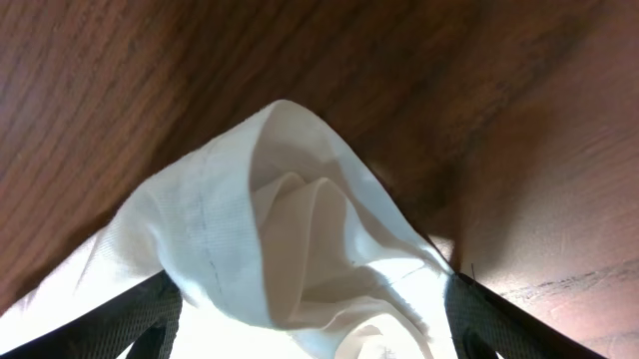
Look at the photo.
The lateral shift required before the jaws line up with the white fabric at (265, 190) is 13 mm to the left.
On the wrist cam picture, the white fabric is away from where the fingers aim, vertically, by 34 mm up.
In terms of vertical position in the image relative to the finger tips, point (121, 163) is further up.
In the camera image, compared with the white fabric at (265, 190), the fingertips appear lower.
